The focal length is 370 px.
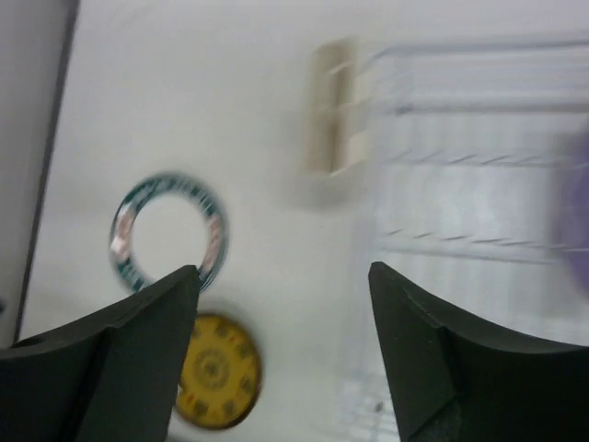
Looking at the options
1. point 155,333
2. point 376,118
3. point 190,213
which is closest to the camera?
point 155,333

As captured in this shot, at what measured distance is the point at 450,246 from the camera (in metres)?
0.422

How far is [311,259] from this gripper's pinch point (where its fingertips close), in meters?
0.320

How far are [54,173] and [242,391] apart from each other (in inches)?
18.44

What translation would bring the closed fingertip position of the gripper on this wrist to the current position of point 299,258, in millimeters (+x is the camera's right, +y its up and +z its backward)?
(9, -25, -323)

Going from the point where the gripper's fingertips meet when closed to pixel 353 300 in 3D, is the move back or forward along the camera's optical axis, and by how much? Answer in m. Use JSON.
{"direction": "forward", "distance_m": 0.299}

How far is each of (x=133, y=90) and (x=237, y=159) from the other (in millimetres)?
221

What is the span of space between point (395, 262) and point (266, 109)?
26.9 centimetres

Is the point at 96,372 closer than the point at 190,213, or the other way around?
the point at 96,372

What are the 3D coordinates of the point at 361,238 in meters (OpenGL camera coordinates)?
(0.080, -0.019, -0.452)

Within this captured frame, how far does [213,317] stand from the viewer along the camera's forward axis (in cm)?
47.9

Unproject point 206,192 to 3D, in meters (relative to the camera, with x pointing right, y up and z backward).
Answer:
(-0.123, 0.042, -0.501)

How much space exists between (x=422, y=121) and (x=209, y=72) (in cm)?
31.2

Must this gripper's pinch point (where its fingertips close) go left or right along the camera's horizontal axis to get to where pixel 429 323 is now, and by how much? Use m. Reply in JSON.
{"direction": "right", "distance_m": 0.036}

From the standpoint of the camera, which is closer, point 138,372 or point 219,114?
point 138,372

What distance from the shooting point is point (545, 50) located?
412 mm

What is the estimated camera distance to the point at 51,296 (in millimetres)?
579

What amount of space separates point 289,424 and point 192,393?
0.441 ft

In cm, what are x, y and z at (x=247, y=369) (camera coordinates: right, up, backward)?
(-6.3, -18.5, -46.1)

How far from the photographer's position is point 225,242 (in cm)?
48.7

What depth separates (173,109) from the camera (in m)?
0.545

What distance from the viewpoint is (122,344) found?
3.36 inches

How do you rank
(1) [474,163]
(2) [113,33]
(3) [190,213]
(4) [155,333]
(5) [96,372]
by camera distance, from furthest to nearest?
(2) [113,33]
(3) [190,213]
(1) [474,163]
(4) [155,333]
(5) [96,372]

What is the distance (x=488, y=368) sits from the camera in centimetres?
5.7

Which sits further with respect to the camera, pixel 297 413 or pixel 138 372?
pixel 297 413

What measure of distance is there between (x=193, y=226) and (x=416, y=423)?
17.51 inches

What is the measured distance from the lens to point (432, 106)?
442 millimetres
